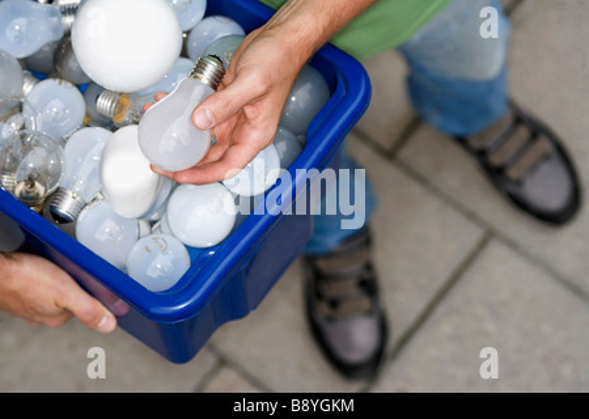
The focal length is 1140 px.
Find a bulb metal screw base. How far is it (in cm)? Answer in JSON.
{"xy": [66, 204], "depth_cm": 103.4}
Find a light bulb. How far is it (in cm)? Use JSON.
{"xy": [177, 121], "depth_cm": 94.4}
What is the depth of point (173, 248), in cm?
102.0
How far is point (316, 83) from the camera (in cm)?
104.8
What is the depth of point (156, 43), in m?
0.972
